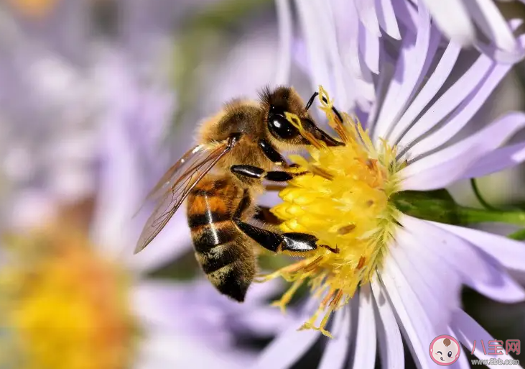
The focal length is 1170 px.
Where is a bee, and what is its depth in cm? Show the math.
Position in the image: (236, 185)
Edge pixels: (202, 267), (281, 86)
Span in pixels = √((281 - 202)² + (267 - 86)²) = 197 px
Physical span ≈ 1.2 cm
Distance = focal length × physical span / span in pixels = 1170 × 1.2 / 197 = 7.1 cm
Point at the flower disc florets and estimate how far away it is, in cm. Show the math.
Position in the image: (339, 212)
Edge pixels: (324, 333), (352, 119)
Span in pixels = √((352 - 324)² + (333 - 119)²) = 216 px
Physical span ≈ 1.3 cm
Distance = focal length × physical span / span in pixels = 1170 × 1.3 / 216 = 7.0 cm
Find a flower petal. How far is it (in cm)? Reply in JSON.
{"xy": [406, 72], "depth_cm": 6.7}
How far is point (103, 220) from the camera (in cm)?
10.5
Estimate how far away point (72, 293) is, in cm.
10.3
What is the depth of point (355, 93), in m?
0.070
